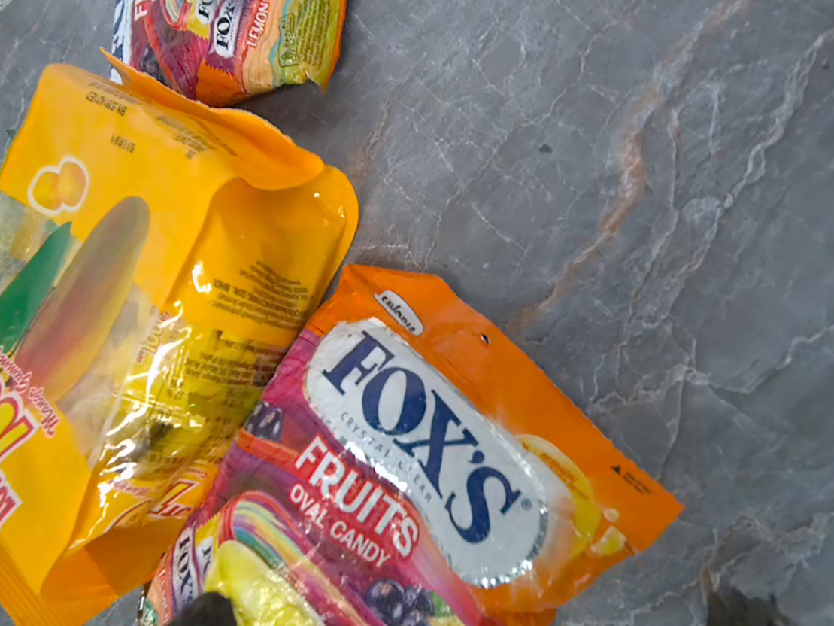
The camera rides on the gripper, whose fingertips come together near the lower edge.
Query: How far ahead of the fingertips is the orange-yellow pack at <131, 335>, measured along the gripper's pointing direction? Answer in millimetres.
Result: 85 mm
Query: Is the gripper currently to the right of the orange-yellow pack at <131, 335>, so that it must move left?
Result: yes
